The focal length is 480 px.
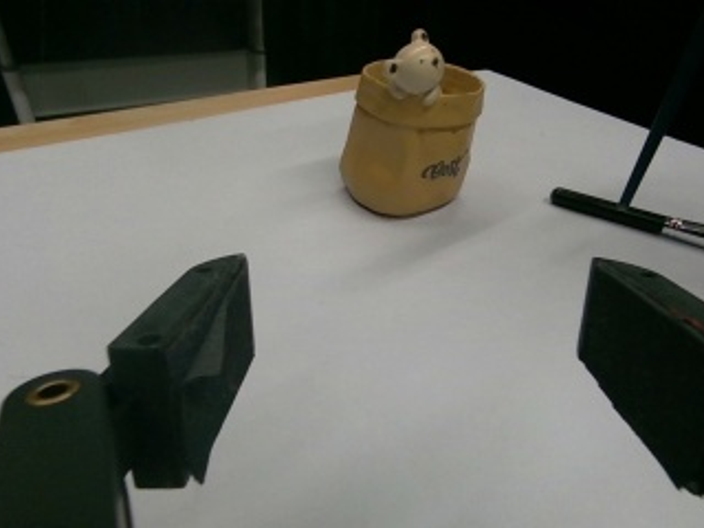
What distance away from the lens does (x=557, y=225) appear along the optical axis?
310mm

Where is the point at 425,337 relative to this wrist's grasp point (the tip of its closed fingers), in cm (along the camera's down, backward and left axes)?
(2.7, -10.7, -2.0)

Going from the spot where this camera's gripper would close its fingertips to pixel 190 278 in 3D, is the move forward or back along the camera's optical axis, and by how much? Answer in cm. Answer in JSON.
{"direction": "back", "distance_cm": 2.7}

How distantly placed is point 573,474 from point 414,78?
0.194 meters

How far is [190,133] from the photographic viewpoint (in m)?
0.381

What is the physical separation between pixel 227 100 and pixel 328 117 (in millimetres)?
134

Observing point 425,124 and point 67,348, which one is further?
point 425,124

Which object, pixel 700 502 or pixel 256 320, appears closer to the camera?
pixel 700 502

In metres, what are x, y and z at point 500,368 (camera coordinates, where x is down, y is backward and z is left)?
(0.046, -0.209, -0.066)

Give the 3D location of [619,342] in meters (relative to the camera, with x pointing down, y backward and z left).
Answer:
(0.014, -0.086, -0.049)

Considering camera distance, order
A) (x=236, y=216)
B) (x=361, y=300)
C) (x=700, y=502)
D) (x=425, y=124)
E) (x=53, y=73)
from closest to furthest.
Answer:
(x=700, y=502) < (x=361, y=300) < (x=425, y=124) < (x=236, y=216) < (x=53, y=73)

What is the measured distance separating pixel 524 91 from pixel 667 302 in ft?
1.767

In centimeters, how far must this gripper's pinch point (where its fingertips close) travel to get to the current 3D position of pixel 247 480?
9.5

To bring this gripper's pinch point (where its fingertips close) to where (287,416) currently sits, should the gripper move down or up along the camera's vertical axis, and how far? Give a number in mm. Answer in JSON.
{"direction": "down", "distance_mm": 50}

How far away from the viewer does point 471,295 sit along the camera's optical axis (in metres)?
0.247

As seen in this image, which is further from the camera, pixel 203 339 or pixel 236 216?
pixel 236 216

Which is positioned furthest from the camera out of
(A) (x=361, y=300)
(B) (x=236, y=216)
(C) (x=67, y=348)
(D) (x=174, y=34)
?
(D) (x=174, y=34)

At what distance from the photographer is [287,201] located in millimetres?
308

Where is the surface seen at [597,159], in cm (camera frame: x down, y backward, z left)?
(-9.1, -40.6, -21.3)

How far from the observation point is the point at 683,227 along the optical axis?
0.301 meters

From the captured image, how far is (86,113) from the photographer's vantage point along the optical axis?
1.542 meters

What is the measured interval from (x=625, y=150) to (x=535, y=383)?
1.060 feet

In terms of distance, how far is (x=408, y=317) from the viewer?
23.0 centimetres

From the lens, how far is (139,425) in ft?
0.224

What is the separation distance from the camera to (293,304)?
0.232 metres

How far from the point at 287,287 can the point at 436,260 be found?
3.39 inches

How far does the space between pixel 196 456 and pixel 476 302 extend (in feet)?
0.625
